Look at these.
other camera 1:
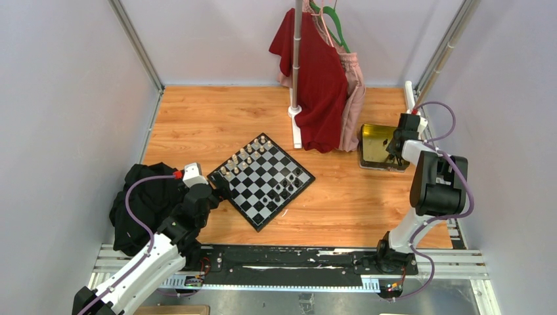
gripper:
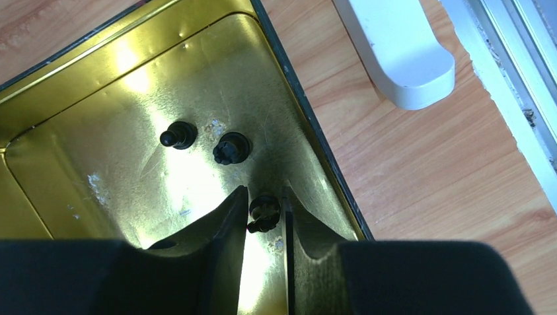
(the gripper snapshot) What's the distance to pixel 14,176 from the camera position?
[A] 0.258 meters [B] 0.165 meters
[B] 0.165 meters
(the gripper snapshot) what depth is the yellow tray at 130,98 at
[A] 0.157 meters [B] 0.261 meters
[A] 0.157 meters
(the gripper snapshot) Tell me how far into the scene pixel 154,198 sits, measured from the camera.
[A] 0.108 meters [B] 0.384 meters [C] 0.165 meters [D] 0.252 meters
[C] 0.165 meters
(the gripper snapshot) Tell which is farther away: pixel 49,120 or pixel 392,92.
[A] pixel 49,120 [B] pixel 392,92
[A] pixel 49,120
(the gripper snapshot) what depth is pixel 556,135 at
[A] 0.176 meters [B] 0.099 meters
[A] 0.176 meters
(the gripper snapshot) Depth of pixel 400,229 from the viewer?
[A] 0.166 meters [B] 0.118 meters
[A] 0.166 meters
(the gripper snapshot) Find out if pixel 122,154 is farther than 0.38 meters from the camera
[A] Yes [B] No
[B] No
